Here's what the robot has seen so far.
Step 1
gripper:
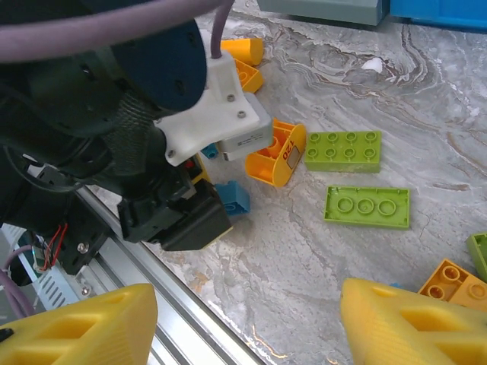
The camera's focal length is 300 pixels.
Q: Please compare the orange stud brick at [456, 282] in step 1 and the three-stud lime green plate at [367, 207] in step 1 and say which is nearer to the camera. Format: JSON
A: {"result": "orange stud brick"}
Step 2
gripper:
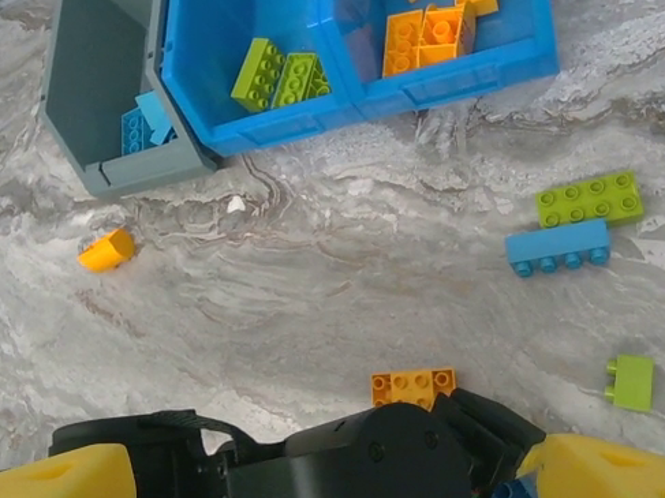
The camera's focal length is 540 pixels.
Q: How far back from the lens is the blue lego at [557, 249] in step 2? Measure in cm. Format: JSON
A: {"result_cm": 35.0}
